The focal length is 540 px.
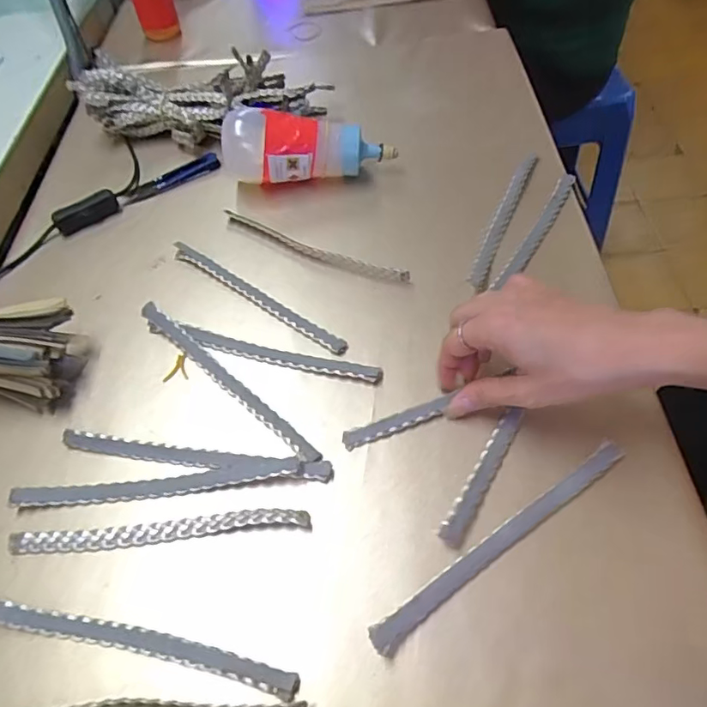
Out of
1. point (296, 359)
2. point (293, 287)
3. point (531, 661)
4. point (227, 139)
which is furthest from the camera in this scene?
point (227, 139)

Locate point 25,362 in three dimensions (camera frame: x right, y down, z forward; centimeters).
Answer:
(-23.0, 0.6, 37.7)

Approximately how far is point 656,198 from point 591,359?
4.806ft

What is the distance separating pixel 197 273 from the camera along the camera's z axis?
18.25 inches

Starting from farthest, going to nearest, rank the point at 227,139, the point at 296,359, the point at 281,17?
1. the point at 281,17
2. the point at 227,139
3. the point at 296,359

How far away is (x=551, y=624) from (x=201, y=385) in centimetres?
27.7

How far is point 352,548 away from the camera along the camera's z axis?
328 mm

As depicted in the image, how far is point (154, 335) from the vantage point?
0.431 metres

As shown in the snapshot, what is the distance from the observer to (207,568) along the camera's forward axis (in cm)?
33.0

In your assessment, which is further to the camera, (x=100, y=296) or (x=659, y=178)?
(x=659, y=178)

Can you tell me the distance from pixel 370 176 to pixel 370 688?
0.428 m

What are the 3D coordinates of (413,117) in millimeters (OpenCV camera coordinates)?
(66, -256, 584)

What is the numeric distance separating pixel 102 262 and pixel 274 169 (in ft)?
0.583

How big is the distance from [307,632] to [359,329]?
0.212 m

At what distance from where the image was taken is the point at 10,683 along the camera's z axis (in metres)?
0.300

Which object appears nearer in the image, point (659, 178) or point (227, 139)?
point (227, 139)

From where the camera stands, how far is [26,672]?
0.302 m

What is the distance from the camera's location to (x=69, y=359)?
40.7 centimetres

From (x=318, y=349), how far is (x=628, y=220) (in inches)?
53.93

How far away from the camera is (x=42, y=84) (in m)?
0.642

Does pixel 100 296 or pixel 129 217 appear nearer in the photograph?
pixel 100 296

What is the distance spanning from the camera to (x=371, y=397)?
0.384m

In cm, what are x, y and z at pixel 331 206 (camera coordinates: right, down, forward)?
(-2.0, -13.8, 50.3)
